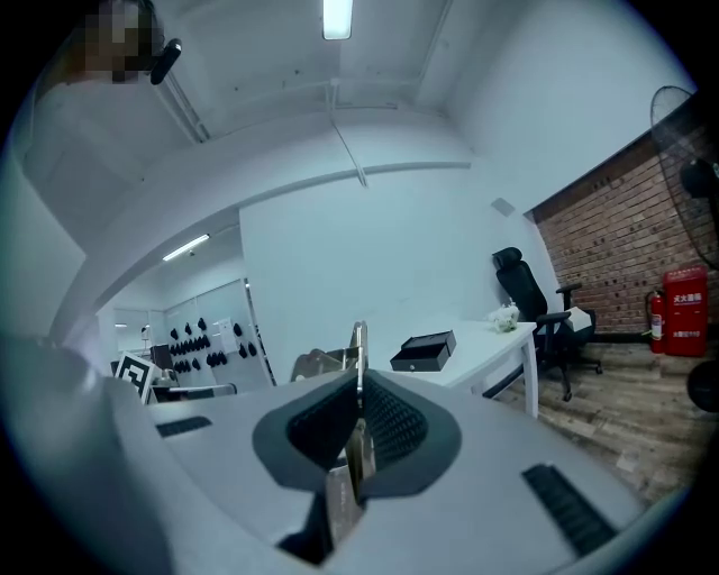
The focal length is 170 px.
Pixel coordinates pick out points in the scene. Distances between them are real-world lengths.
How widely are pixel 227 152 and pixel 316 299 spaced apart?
1874mm

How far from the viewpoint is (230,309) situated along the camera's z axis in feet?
9.535

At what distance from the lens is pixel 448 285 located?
1.213m

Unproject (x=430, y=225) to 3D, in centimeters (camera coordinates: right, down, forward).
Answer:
(56.3, -50.6, 128.7)

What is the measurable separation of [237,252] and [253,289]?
2546 mm

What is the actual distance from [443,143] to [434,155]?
0.321 m

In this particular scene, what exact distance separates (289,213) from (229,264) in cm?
263.4

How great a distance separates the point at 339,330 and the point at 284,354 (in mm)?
406

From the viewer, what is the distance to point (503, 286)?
3.640ft

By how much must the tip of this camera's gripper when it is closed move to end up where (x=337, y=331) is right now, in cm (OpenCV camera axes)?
(-15.3, 24.3, 98.0)

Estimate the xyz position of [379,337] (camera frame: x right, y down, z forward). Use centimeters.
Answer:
(11.5, 33.8, 110.3)

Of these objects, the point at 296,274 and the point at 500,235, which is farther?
the point at 500,235

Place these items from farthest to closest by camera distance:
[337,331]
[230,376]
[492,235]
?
1. [230,376]
2. [492,235]
3. [337,331]

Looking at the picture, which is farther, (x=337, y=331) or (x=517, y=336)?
(x=337, y=331)

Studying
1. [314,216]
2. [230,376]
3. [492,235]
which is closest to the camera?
[314,216]

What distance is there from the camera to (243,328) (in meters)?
2.876

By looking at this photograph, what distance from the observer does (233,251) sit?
9.349ft

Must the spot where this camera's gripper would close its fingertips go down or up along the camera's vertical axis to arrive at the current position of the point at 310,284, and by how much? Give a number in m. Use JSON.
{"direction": "up", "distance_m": 0.068}

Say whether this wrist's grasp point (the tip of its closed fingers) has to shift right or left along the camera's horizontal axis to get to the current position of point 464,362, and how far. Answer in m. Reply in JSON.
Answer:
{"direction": "right", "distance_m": 0.410}

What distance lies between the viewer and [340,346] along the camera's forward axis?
1.071 m

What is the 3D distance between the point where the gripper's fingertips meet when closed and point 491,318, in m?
0.913

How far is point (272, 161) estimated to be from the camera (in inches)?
47.88

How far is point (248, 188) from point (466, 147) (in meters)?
2.335

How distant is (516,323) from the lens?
61.7 centimetres

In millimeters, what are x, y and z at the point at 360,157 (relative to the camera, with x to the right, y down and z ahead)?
(-17, -1128, 1271)

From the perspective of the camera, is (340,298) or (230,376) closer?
(340,298)

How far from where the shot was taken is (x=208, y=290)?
2.775 metres
